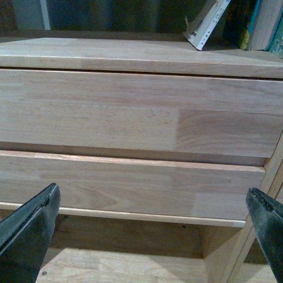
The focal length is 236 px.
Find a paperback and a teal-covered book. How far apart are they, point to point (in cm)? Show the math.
Paperback: at (208, 24), depth ~ 38.4 cm
Teal-covered book: at (273, 25), depth ~ 38.4 cm
Gap across the image ~ 10.8 cm
Depth gap = 38.4 - 38.4 = 0.0 cm
Total distance = sqrt(gap across the image**2 + depth gap**2) = sqrt(10.8**2 + 0.0**2) = 10.8 cm
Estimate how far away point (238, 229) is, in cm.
53.1
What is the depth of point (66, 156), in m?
0.440
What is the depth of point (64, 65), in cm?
34.3
